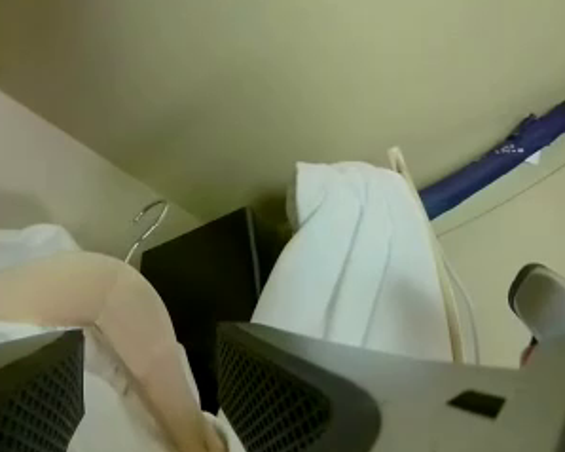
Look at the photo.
Q1. I need to know which is nearer the camera, point (88, 209) or point (308, 156).
A1. point (88, 209)

Q2. How far off is point (366, 97) from whoever took this picture (cm)? Round it. Leave out the unit.
A2. 43

Q3. Depth estimate for point (156, 162), please. In cm, please. Round it. Leave out the unit.
A3. 44

